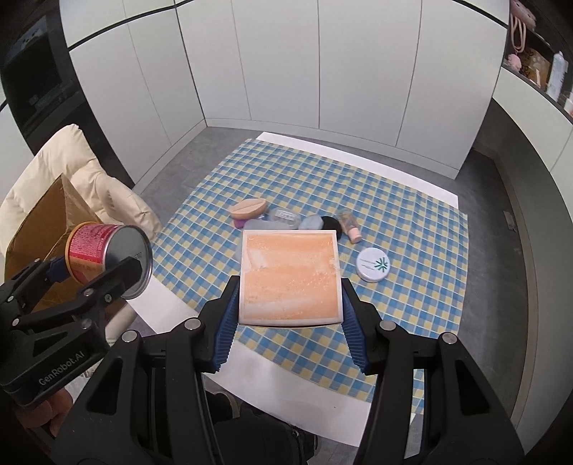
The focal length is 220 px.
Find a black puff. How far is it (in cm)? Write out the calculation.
Pixel: (330, 223)
Edges: (322, 219), (342, 232)
Size in pixels = √((342 − 322)² + (232 − 219)²) = 24 px
Real size ≈ 4.2 cm
Depth = focal length × real size ÷ size in pixels = 220 × 4.2 ÷ 24 = 38.5 cm
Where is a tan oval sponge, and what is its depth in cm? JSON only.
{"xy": [249, 208], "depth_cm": 38.2}
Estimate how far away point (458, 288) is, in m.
0.296
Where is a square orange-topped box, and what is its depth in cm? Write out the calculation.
Pixel: (290, 277)
Edges: (240, 278), (340, 278)
Size in pixels = 340 − 240 = 100 px
Real size ≈ 4.9 cm
Depth = focal length × real size ÷ size in pixels = 220 × 4.9 ÷ 100 = 10.8 cm
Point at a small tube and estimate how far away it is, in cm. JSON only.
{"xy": [349, 225], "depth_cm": 36.9}
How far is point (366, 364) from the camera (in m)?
0.060
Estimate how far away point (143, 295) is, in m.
0.328
